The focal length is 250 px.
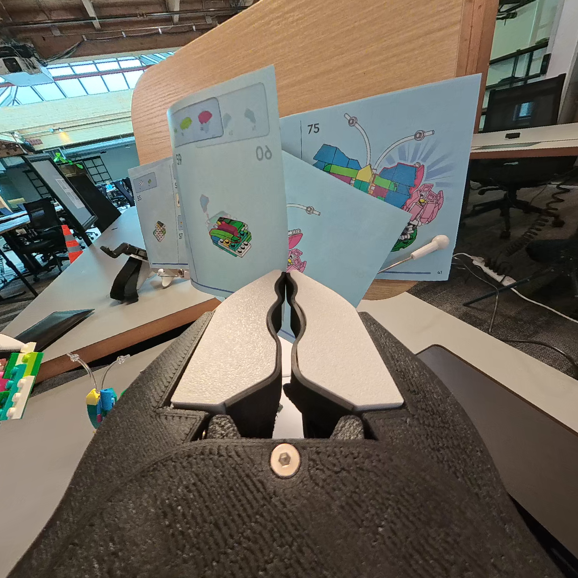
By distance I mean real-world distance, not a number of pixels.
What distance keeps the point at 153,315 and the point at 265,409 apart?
0.47 metres

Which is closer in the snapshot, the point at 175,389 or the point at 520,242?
the point at 175,389

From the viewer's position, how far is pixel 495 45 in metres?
3.50

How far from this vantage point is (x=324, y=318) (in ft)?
0.31

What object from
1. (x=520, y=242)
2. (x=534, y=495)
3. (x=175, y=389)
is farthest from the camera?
(x=520, y=242)

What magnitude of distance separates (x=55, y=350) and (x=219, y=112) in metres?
0.52

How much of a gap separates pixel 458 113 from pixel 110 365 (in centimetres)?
56.1

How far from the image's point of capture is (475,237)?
199.5cm

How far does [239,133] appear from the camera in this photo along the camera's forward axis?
12.2 centimetres

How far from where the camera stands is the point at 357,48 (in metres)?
0.16

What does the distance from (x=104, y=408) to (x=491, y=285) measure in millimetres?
1863

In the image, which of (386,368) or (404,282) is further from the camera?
(404,282)

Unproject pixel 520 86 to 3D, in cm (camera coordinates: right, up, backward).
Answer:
(178.6, 155.8, -192.0)

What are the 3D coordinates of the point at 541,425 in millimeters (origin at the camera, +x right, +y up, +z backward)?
(241, -131, -239)

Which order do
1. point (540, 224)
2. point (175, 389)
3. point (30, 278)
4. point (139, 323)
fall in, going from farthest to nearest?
point (30, 278), point (540, 224), point (139, 323), point (175, 389)

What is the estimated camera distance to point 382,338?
0.08 meters

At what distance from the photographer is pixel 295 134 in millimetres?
190

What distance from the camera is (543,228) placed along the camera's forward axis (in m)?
1.90

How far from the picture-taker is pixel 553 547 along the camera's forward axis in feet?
0.58

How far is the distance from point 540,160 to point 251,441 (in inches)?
65.57

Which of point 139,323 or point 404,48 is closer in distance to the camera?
point 404,48

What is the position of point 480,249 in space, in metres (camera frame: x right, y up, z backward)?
(1.415, 0.287, -1.837)

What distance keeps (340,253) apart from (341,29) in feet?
0.48
